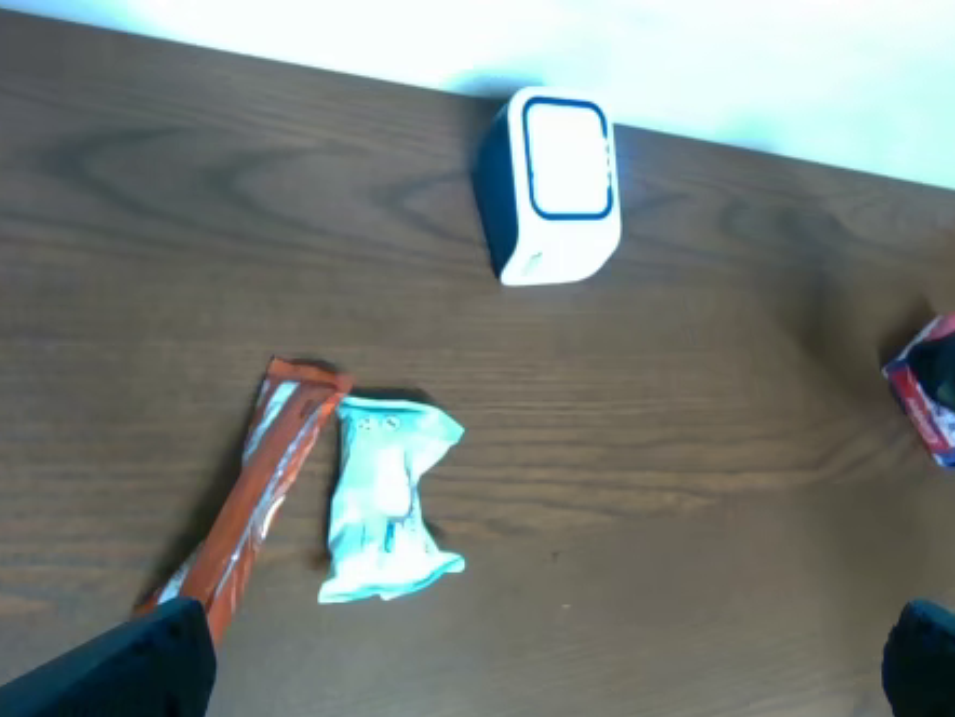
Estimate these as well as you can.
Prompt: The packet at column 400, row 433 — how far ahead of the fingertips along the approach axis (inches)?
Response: 11.6

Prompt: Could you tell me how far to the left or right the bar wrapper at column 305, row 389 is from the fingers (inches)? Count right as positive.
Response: -5.6

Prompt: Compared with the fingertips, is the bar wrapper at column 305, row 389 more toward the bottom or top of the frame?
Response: top

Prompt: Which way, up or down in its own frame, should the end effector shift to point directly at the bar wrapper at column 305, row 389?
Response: down

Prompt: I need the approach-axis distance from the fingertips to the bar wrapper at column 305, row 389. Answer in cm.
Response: 30.1

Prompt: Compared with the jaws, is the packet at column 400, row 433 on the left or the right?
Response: left

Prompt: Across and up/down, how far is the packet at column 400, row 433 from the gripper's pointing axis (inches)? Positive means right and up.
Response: [-3.5, -5.3]

